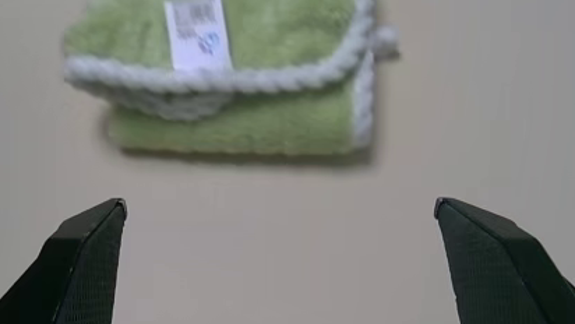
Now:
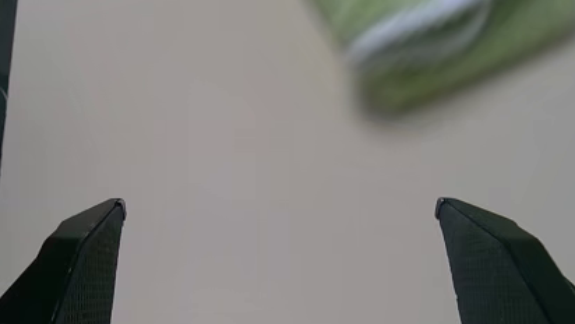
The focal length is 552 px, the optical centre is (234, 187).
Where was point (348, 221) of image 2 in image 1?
[281, 176]
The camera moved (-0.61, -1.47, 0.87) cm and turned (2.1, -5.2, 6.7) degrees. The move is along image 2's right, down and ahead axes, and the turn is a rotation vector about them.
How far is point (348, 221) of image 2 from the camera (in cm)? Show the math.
Same point in image 1: (281, 176)
Lens distortion: small
Corrected for the turn = (281, 176) rotated by (-2.1, 5.2, -6.7) degrees = (331, 188)
Shift in y = 188 - 221 = -33 px
Pixels from centre = 188 - 187 = 1 px
Depth = (focal length · move down - pixels from centre · move ahead) / shift = (552 · (-1.47) - 1 · 0.87) / (-33) = (-811.44 - 0.87) / (-33) = -812.31 / (-33) = 24.6 cm
